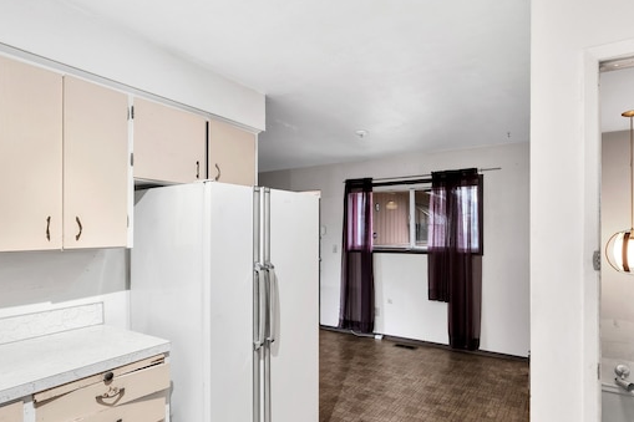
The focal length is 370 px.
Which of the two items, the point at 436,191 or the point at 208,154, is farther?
the point at 436,191

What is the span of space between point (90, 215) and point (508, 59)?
2.39 metres

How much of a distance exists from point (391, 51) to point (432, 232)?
2972 mm

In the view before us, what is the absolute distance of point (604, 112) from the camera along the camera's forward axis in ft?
4.23

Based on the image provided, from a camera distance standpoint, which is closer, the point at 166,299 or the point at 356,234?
the point at 166,299

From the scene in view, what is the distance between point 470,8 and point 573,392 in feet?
5.30

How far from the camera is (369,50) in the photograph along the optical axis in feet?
6.77

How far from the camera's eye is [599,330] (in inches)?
46.5

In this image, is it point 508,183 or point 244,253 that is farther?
point 508,183

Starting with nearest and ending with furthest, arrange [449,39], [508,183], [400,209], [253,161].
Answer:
[449,39], [253,161], [508,183], [400,209]

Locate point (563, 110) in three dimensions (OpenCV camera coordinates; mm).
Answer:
(876, -356, 1258)

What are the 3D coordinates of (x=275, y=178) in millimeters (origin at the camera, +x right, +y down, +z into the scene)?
(-670, -530, 6266)

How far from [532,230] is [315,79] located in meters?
1.69

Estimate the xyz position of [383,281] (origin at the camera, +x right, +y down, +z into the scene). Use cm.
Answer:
(94, 100, 504)

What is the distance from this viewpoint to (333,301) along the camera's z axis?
5.50 metres

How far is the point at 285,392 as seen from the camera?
221 centimetres

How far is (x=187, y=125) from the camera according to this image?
2260mm

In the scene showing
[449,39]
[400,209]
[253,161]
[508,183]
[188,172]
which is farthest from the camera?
[400,209]

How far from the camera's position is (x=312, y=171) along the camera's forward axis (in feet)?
19.0

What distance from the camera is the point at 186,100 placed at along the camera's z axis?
2232 millimetres

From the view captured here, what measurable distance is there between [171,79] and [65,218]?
0.94m

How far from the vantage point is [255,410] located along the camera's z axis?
2.03 meters

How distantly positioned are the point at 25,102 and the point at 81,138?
0.23 m
